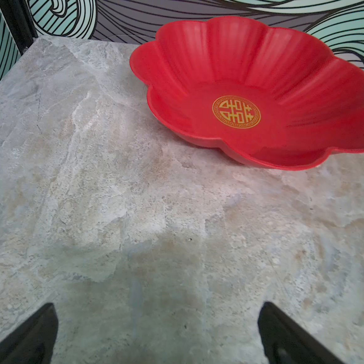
<question>Say how far the tool tip is from the fruit bowl at pixel 283,64. In meters, please.</question>
<answer>0.330m away.</answer>
